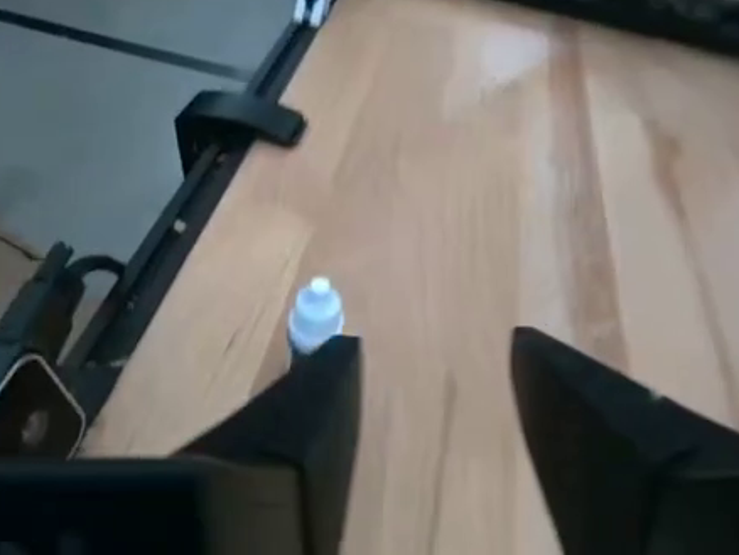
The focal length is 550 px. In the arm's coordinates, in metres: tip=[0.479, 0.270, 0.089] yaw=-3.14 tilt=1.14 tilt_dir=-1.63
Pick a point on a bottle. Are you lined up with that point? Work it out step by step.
Bottle: pixel (318, 319)
Going straight down, the gripper lands at: (384, 508)
Gap right in the picture ≈ -0.026 m
Gap up in the picture ≈ 0.039 m
Picture right, in the arm's axes = (cos(yaw), sin(yaw)) = (cos(-3.14), sin(-3.14)) = (-1.000, -0.002)
Picture up, in the arm's axes = (-sin(yaw), cos(yaw)) = (0.002, -1.000)
Move = gap right × picture right + gap up × picture up = -0.026 × (-1.000, -0.002) + 0.039 × (0.002, -1.000) = (0.026, -0.039) m
Goal = tip + move = (0.479, 0.270) + (0.026, -0.039) = (0.505, 0.231) m
Length of the move = √(0.026² + (-0.039)²) = 0.047 m
Lined up (within 0.02 m)? 0.047 ≥ 0.02, so no
